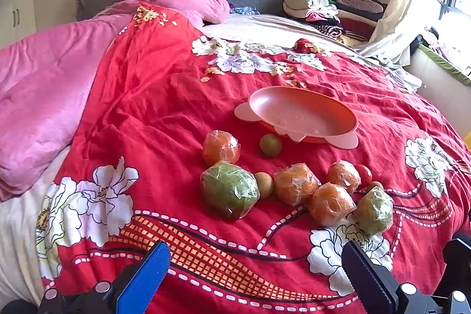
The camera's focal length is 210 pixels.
### How broad is the dark green plastic-wrapped fruit located at x=229, y=188?
5.0 centimetres.

### Find the real distance, not the image one, between the red flowered bedspread located at x=255, y=299 and the dark green plastic-wrapped fruit located at x=229, y=188.
9.2 centimetres.

### Which is farther away in this picture, the salmon-pink plate or the red flowered bedspread?
The salmon-pink plate.

### Which is at less depth: the dark green plastic-wrapped fruit located at x=229, y=188 or the small tan round fruit located at x=265, y=182?
The dark green plastic-wrapped fruit.

